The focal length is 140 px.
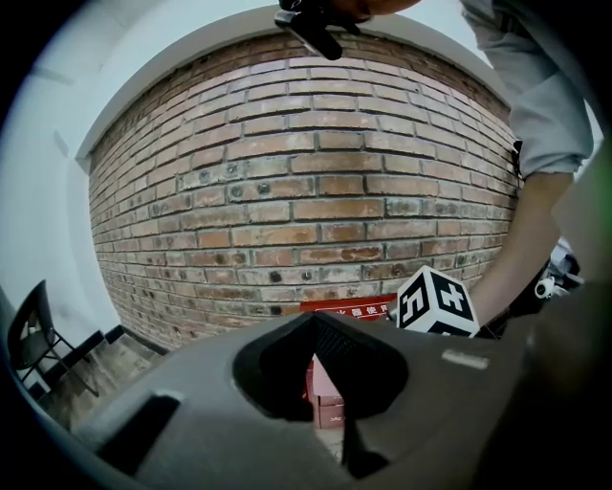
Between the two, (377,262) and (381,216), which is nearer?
(381,216)

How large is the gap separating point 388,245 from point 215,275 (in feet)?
1.713

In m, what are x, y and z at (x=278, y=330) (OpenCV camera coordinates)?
(-0.017, 0.051, 0.075)

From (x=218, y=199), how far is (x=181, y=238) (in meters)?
0.198

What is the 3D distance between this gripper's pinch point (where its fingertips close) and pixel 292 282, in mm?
298

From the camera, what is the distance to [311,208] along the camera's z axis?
1.160 ft

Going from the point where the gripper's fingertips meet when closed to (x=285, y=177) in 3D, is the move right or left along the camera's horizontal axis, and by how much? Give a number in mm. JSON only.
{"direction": "left", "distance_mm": 66}

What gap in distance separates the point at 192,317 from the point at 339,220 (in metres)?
0.657

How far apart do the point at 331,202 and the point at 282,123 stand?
0.245 meters

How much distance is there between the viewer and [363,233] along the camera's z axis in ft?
1.193

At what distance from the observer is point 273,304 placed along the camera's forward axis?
417 millimetres

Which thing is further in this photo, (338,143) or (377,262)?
(377,262)

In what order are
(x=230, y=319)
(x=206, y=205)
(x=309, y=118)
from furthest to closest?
(x=230, y=319)
(x=206, y=205)
(x=309, y=118)

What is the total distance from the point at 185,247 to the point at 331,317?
50.5 centimetres

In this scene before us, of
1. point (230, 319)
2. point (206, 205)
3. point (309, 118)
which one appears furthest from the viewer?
point (230, 319)

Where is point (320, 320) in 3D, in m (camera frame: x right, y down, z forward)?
(0.009, 0.055, 0.096)

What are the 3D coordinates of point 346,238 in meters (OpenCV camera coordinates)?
(0.099, -0.012, 0.368)

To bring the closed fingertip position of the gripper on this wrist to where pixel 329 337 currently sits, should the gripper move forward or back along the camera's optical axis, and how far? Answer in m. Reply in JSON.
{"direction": "back", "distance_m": 0.025}

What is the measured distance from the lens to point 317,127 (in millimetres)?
309

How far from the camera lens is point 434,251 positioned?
0.368 metres

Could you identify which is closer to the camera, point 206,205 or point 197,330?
point 206,205

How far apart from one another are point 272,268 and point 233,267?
0.118 meters

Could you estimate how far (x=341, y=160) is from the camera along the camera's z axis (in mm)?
326

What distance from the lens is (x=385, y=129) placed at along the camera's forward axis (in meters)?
0.301

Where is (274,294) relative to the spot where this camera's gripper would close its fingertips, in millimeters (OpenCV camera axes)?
(-107, 97, 298)

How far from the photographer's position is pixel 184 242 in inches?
15.05

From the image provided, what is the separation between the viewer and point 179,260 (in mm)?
397
